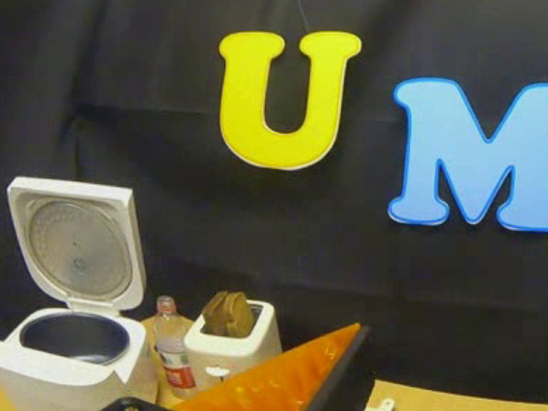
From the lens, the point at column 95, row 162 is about 1092 mm away.
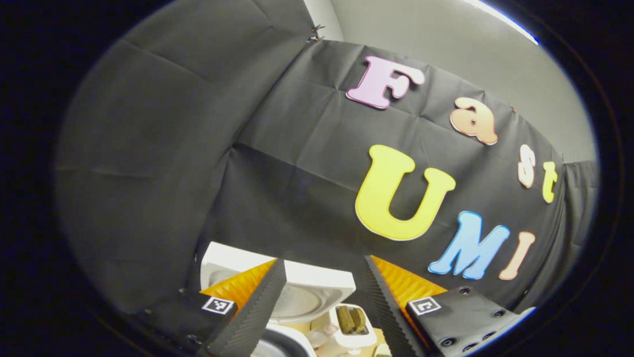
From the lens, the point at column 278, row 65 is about 798 mm away.
